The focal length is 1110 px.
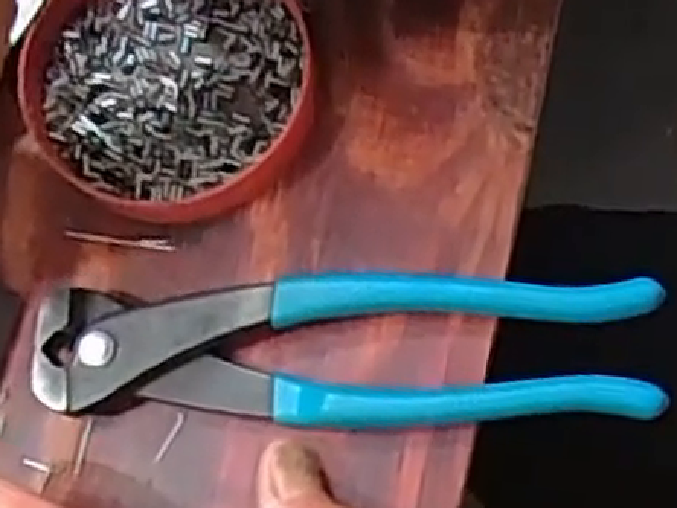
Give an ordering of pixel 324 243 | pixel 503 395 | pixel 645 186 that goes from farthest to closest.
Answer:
1. pixel 645 186
2. pixel 324 243
3. pixel 503 395

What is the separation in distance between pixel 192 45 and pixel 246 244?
0.205ft

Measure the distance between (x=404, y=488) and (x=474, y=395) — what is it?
3.2cm

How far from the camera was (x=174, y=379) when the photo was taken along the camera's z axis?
0.304 meters

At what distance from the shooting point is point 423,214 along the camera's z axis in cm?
31.3

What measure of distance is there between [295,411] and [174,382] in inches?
1.30

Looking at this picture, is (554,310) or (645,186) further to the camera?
(645,186)

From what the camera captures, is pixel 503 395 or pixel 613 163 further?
pixel 613 163

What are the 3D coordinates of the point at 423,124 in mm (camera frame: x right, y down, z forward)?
(25, -37, 322)

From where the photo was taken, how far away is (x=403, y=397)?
11.40 inches

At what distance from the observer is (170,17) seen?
1.110 feet

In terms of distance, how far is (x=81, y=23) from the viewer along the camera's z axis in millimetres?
339

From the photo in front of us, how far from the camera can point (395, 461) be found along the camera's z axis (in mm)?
296

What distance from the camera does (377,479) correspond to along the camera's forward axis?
0.296m

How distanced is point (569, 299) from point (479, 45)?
0.273ft

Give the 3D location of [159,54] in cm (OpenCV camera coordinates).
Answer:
(-5.1, -5.8, 33.5)

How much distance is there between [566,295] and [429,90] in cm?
7.6

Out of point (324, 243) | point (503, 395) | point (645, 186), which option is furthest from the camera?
point (645, 186)

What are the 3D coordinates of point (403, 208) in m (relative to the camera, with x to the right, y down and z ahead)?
(0.019, -0.013, 0.315)

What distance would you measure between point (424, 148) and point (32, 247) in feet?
0.379

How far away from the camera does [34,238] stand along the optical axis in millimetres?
332

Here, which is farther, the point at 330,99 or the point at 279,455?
the point at 330,99

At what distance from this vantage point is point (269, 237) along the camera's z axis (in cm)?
31.9
